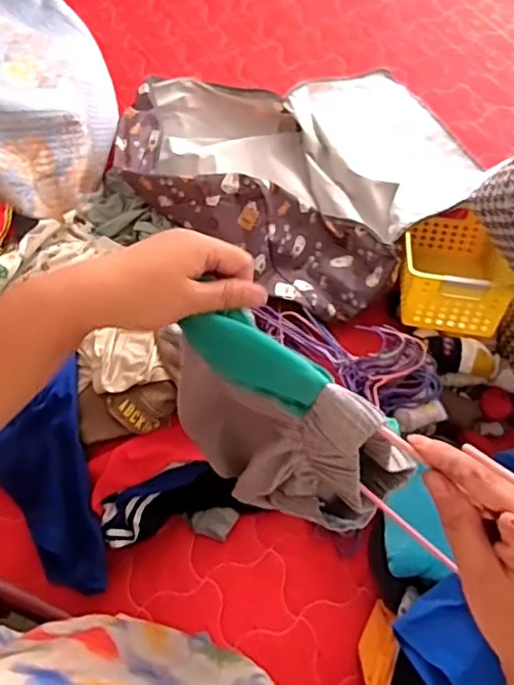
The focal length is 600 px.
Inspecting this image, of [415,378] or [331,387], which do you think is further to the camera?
[415,378]

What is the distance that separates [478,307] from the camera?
101.3 cm

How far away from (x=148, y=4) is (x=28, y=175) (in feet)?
2.23

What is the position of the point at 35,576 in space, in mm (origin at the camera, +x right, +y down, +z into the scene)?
(-389, 402, 1055)

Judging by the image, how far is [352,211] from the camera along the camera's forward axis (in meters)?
1.19

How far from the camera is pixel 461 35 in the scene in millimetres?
1440

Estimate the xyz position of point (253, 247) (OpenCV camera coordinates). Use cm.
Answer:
(-0.8, -17.9, 109.3)

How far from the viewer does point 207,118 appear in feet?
4.41

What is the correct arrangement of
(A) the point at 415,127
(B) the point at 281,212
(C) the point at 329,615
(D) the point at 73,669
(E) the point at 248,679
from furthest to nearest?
(A) the point at 415,127 > (B) the point at 281,212 > (C) the point at 329,615 > (E) the point at 248,679 > (D) the point at 73,669

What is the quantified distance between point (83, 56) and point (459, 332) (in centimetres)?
101.9

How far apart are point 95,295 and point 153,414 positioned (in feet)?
1.92

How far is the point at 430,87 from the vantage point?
4.538 ft

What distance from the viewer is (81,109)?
47.29 inches

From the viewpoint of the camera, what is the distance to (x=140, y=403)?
92.3cm

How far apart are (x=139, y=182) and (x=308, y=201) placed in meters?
0.34

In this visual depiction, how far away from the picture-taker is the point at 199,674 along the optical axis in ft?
1.47

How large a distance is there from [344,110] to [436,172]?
240 millimetres

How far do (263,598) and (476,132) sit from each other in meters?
1.05

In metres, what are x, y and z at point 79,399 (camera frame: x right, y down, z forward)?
(-0.287, 0.088, 0.952)

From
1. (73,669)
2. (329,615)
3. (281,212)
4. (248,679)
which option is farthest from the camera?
(281,212)

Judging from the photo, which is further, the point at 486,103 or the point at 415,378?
the point at 486,103

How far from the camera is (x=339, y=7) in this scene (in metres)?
1.49

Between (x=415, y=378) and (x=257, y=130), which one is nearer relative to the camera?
(x=415, y=378)
